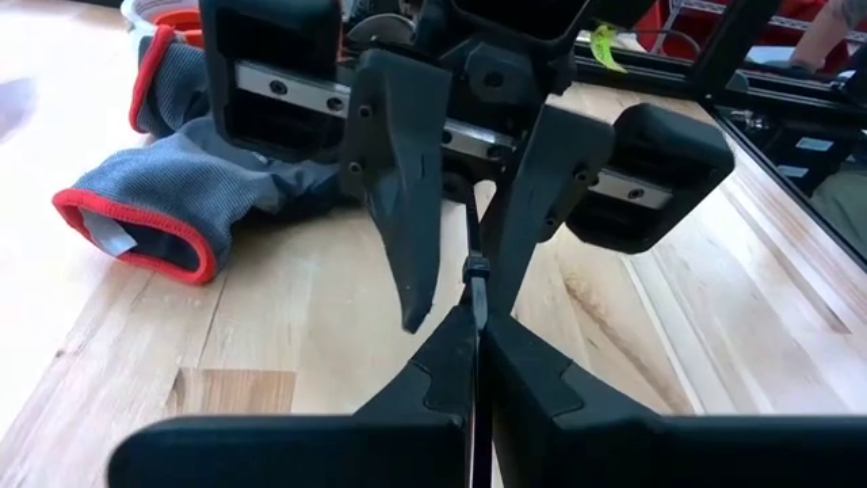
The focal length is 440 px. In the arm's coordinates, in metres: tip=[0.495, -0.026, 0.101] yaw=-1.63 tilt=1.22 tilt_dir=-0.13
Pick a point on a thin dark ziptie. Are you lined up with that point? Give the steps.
Thin dark ziptie: at (473, 277)
Where the gripper would land if it went straight down: (420, 476)
Error right in the image ≈ 0.001 m
Error up in the image ≈ 0.020 m
Image right, in the arm's axes = (cos(yaw), sin(yaw)) = (cos(-1.63), sin(-1.63)) = (-0.059, -0.998)
Image up, in the arm's axes = (-sin(yaw), cos(yaw)) = (0.998, -0.059)
Move = error right * image right + error up * image up = 0.001 * (-0.059, -0.998) + 0.020 * (0.998, -0.059) = (0.020, -0.002) m
Goal = tip + move = (0.495, -0.026) + (0.020, -0.002) = (0.515, -0.028) m
Length of the move = sqrt(0.020^2 + (-0.002)^2) = 0.02010 m
Lined up (within 0.02 m)? 0.02010 >= 0.02, so no
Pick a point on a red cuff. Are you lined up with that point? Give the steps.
Red cuff: at (146, 217)
Where the gripper would land if it went straight down: (420, 476)
Error right in the image ≈ -0.127 m
Error up in the image ≈ 0.078 m
Image right, in the arm's axes = (cos(yaw), sin(yaw)) = (cos(-1.63), sin(-1.63)) = (-0.059, -0.998)
Image up, in the arm's axes = (-sin(yaw), cos(yaw)) = (0.998, -0.059)
Move = error right * image right + error up * image up = -0.127 * (-0.059, -0.998) + 0.078 * (0.998, -0.059) = (0.085, 0.122) m
Goal = tip + move = (0.495, -0.026) + (0.085, 0.122) = (0.580, 0.096) m
Length of the move = sqrt(0.085^2 + 0.122^2) = 0.149 m
Lined up (within 0.02 m)? 0.149 >= 0.02, so no
